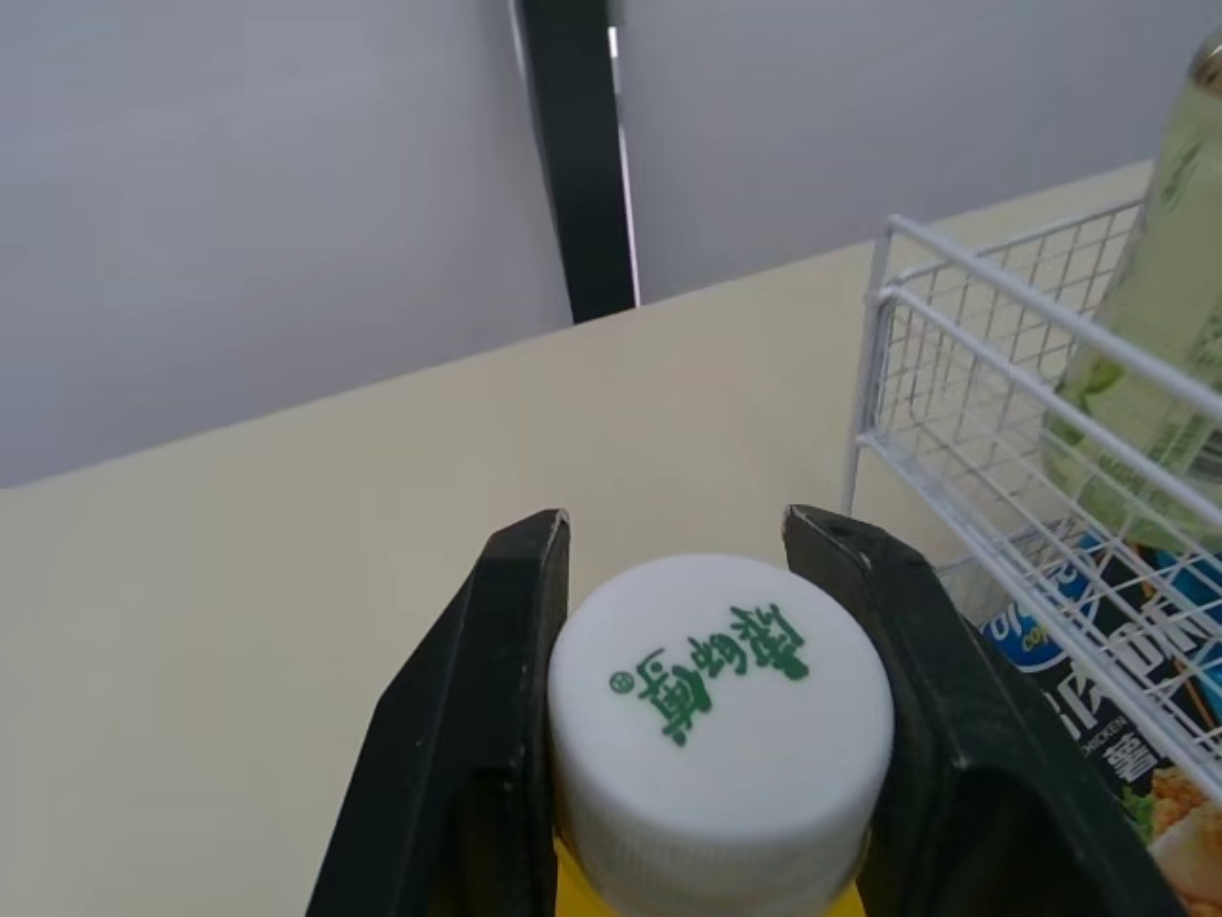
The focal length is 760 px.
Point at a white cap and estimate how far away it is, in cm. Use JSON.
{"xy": [718, 696], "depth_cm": 6.6}
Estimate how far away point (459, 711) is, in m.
0.061
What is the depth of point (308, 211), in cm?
61.3
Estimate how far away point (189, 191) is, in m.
0.573
